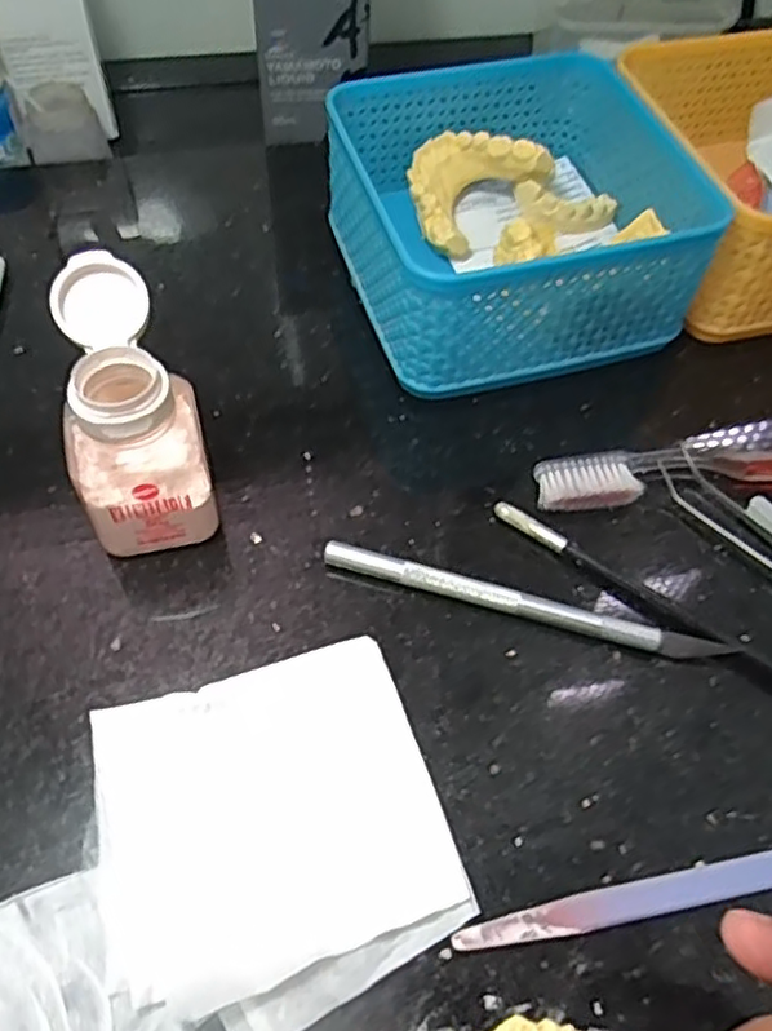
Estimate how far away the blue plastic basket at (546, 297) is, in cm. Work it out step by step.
Edge pixels: (329, 214), (733, 214)
True size parallel to the image plane ≈ 17.2 cm
Apparent size = 733 - 329 = 404 px
Focal length ≈ 820 px
Depth = focal length · true size / apparent size = 820 · 17.2 / 404 = 34.9 cm
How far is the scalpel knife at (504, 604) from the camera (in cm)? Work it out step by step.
Edge pixels: (323, 552), (722, 657)
True size parallel to the image plane ≈ 13.9 cm
Apparent size = √((722 - 323)² + (657 - 552)²) = 413 px
Depth = focal length · true size / apparent size = 820 · 13.9 / 413 = 27.6 cm
